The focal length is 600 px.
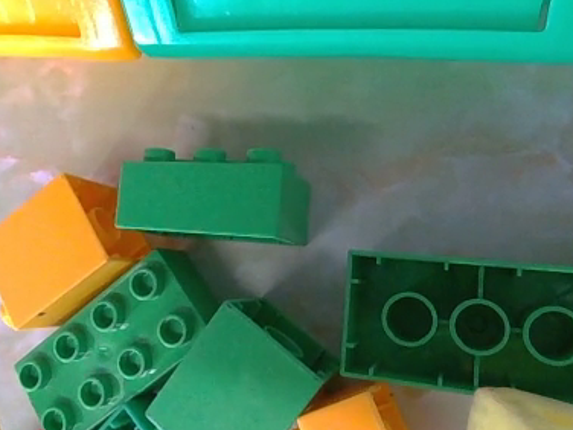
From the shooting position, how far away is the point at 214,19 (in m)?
0.155

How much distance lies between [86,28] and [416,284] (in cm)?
11.7

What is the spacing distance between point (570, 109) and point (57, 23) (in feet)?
0.486

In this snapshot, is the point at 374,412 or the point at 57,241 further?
the point at 57,241

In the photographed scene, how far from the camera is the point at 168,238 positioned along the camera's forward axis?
0.629 ft

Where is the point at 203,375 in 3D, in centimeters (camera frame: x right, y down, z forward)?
(-2.2, 4.1, 15.2)

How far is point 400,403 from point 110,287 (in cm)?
8.9

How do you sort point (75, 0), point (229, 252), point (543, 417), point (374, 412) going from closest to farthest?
point (543, 417) < point (374, 412) < point (75, 0) < point (229, 252)

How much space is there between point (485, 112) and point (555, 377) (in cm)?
7.2

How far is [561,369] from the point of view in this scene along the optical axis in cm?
14.5

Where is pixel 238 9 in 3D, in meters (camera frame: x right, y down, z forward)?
(-0.013, -0.053, 0.152)

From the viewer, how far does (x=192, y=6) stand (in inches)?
6.06

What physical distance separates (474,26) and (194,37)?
0.233 ft

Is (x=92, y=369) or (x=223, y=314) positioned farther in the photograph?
(x=92, y=369)

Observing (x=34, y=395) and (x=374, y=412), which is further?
(x=34, y=395)

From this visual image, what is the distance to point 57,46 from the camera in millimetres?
175

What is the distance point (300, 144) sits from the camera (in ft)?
0.608

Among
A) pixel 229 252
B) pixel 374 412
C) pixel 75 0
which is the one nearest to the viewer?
pixel 374 412

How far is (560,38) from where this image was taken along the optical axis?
0.137 meters

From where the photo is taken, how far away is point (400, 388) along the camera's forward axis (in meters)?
0.170

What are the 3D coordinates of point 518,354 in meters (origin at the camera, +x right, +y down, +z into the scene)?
(0.054, 0.033, 0.148)

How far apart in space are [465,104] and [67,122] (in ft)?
0.445

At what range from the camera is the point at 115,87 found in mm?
206
